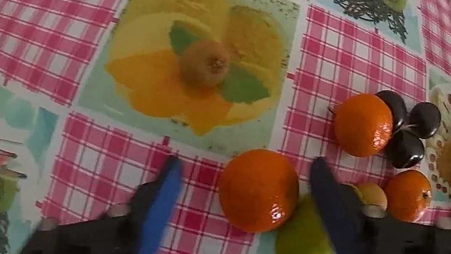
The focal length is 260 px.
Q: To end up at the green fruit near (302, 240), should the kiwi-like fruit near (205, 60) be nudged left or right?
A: Right.
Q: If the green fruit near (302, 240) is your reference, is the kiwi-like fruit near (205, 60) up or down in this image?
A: Up.
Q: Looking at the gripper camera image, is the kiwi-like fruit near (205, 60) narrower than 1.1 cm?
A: No.
